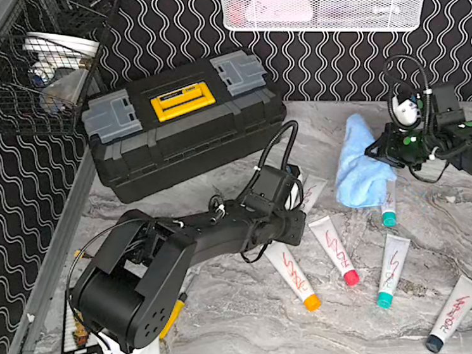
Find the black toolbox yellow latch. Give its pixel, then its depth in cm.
(184, 125), 96.3 cm
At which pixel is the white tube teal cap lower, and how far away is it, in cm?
(395, 251), 95.3 cm
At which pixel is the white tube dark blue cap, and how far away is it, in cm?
(468, 291), 91.2 cm
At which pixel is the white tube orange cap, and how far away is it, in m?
(280, 254), 0.947 m
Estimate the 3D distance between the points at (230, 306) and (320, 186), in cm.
32.4
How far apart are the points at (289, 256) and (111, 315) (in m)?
0.49
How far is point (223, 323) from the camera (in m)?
0.88
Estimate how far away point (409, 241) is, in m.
0.98
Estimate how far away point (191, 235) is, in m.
0.55
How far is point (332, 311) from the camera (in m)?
0.89
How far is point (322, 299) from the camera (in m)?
0.91
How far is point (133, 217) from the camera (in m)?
0.53
